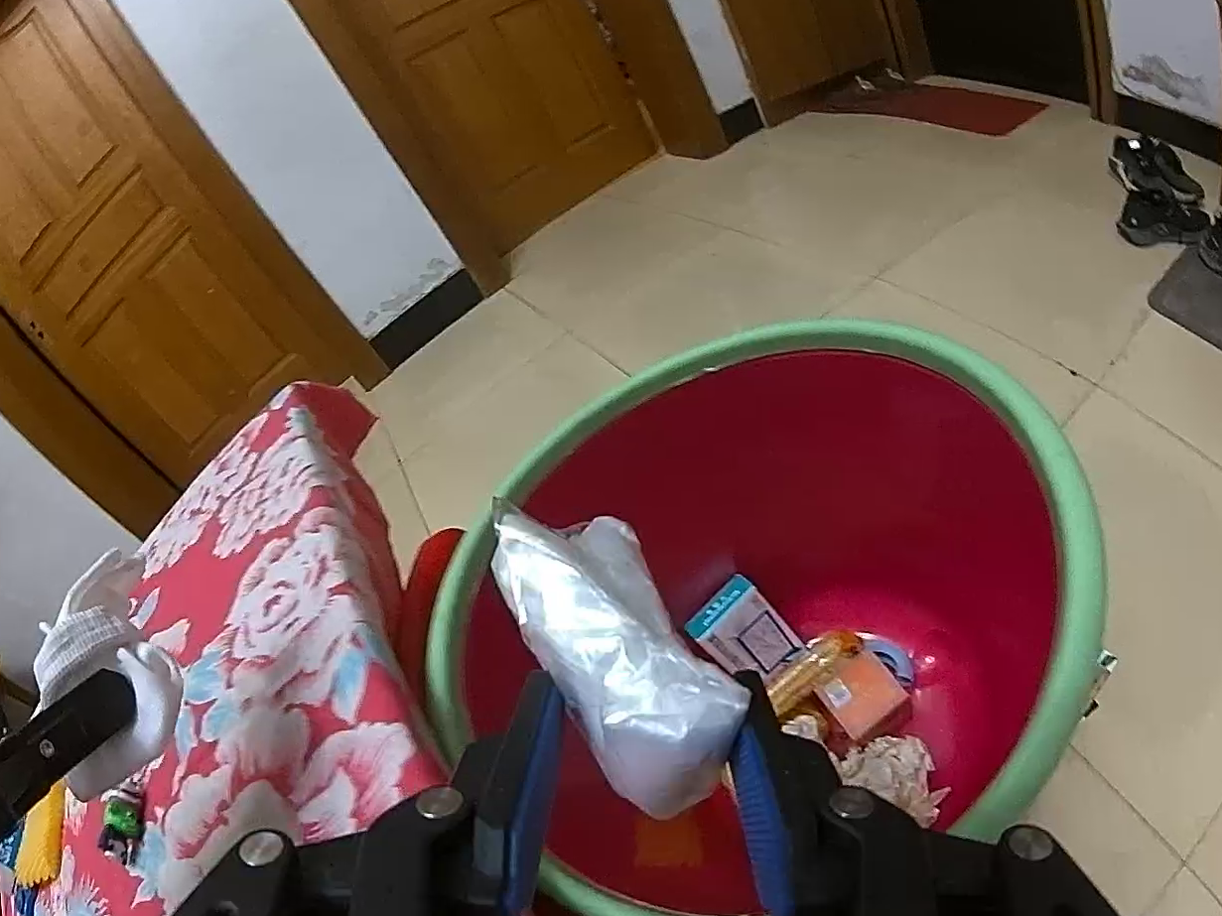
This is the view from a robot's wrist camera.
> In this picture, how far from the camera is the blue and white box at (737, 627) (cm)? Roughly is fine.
38
